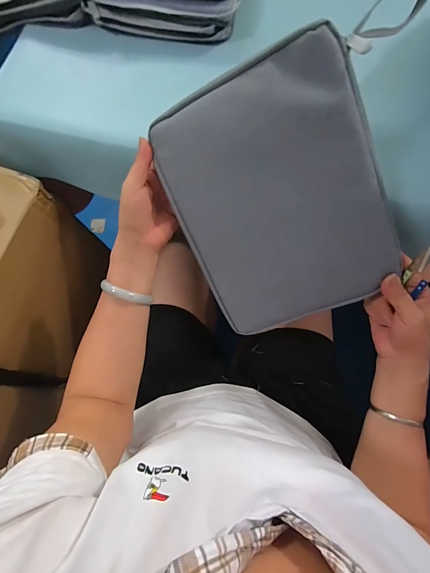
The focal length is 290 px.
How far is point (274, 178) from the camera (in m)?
0.320
